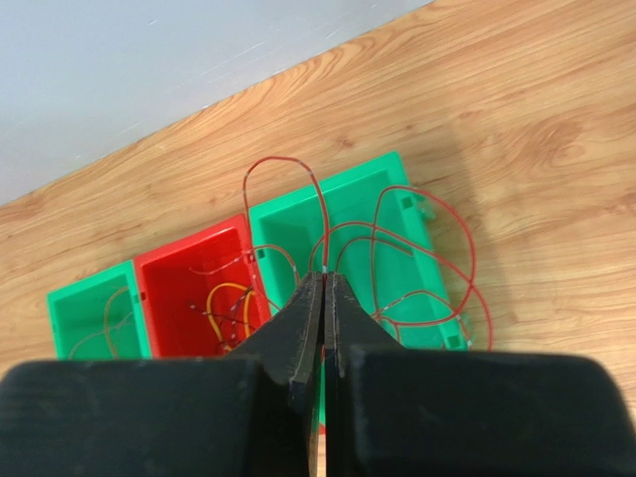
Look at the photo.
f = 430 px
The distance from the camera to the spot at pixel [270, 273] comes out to 0.31 m.
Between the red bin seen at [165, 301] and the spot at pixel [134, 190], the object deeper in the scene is the spot at pixel [134, 190].
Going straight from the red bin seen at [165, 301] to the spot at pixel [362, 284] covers 0.17 m.
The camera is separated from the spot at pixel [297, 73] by 0.40 m.
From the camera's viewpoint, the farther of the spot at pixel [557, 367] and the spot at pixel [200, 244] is the spot at pixel [200, 244].
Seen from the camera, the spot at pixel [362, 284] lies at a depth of 0.36 m.
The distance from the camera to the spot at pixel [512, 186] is 0.31 m.
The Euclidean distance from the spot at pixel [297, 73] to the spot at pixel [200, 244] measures 0.18 m.
